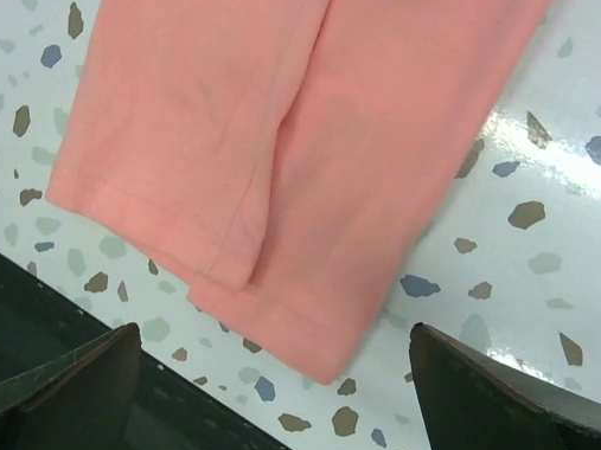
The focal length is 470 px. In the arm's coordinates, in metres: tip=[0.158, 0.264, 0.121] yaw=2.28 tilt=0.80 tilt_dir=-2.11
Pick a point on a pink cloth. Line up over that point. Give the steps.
Pink cloth: at (273, 137)
Where the gripper would land: (339, 290)
Offset right in the image: about -0.035 m
Offset up in the image: about 0.080 m
Image right, in the arm's axes = (cos(yaw), sin(yaw)) = (cos(2.28), sin(2.28)) = (-0.651, 0.759)
Image up, in the arm's axes = (-sin(yaw), cos(yaw)) = (-0.759, -0.651)
Move = offset right * image right + offset up * image up = -0.035 * (-0.651, 0.759) + 0.080 * (-0.759, -0.651) = (-0.038, -0.079) m
New position = tip + move = (0.158, 0.264) + (-0.038, -0.079) = (0.120, 0.185) m
Length of the move = sqrt((-0.038)^2 + (-0.079)^2) = 0.088 m
Lined up before the move (within 0.02 m)? 0.088 >= 0.02, so no
